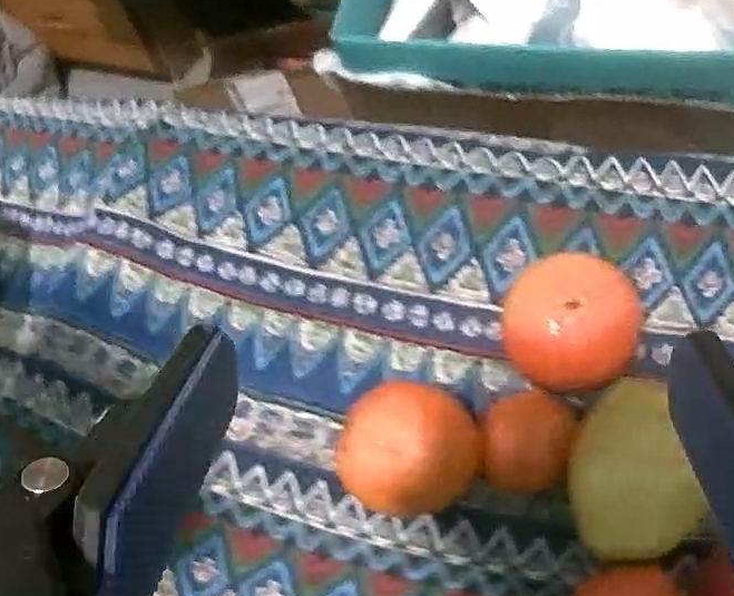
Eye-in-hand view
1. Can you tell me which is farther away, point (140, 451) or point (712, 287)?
Point (712, 287).
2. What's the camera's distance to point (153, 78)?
Its depth is about 103.1 cm.
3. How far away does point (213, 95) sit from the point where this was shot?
Its depth is about 79.1 cm.
